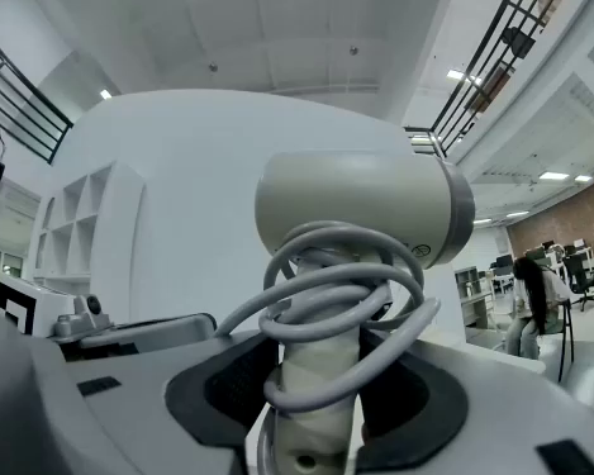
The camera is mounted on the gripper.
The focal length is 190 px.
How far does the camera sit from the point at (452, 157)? Estimated at 89.2 in.
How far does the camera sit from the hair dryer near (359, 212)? Estimated at 3.8 in.
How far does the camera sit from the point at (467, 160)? Estimated at 79.3 in.
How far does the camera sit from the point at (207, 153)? Estimated at 42.0 in.
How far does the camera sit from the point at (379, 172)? Estimated at 3.8 in.
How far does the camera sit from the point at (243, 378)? Estimated at 2.9 in.
